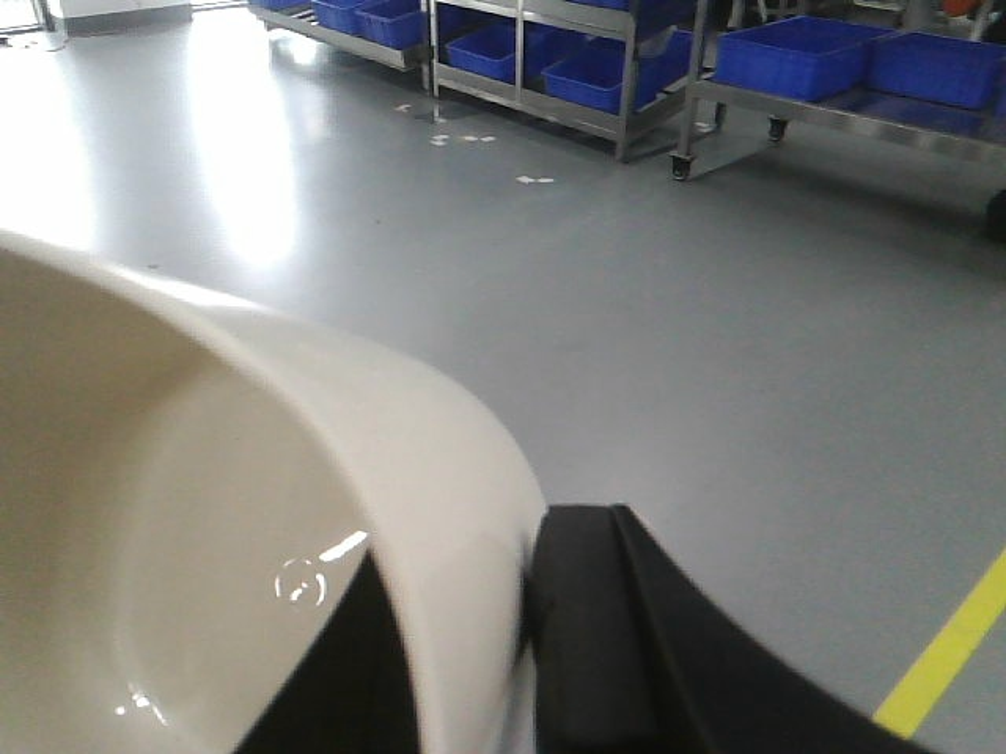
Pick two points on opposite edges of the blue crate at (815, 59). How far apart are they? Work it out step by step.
Physical span ≈ 50.8 cm
Opposite edges: (720, 47), (867, 66)
Span in the image = √((867 − 720)² + (66 − 47)²) = 148 px
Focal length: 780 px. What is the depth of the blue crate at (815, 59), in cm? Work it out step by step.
Depth = focal length × physical span ÷ span in the image = 780 × 50.8 ÷ 148 = 267.7 cm
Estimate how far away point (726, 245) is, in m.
2.533
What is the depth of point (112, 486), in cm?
19.6
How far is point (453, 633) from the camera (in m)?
0.085
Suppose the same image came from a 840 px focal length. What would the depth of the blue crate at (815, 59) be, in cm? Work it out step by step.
Depth = focal length × physical span ÷ span in the image = 840 × 50.8 ÷ 148 = 288.3 cm
